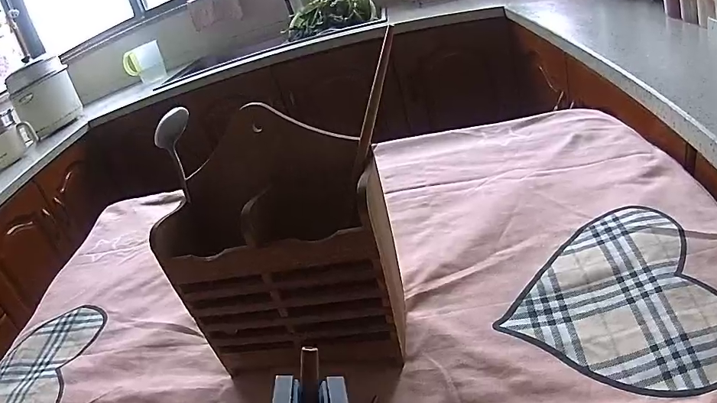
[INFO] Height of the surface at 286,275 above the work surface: 0.09 m
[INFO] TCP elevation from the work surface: 0.15 m
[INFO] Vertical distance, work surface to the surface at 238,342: 0.03 m
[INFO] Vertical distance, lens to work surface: 0.25 m
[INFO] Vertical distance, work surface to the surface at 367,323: 0.04 m
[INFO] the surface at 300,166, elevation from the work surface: 0.13 m
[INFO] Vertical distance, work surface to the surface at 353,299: 0.06 m
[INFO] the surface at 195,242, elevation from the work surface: 0.10 m
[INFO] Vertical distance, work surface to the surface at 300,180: 0.12 m
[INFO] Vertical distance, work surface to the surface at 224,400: 0.00 m
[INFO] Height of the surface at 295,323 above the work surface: 0.05 m
